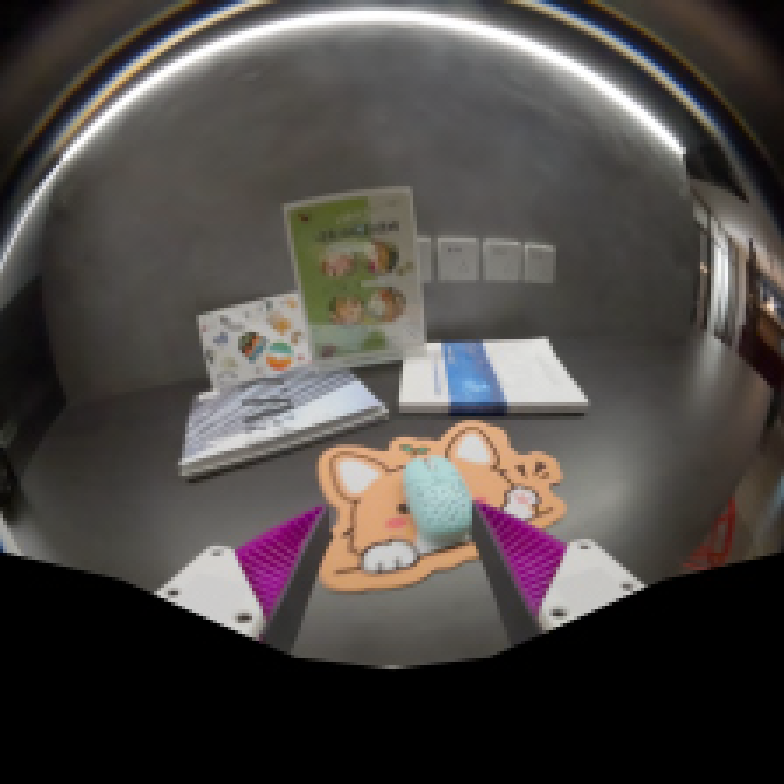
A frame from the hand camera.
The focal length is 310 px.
How wide is the small teal mouse, for grasping purposes?

Maybe 5.1 cm.

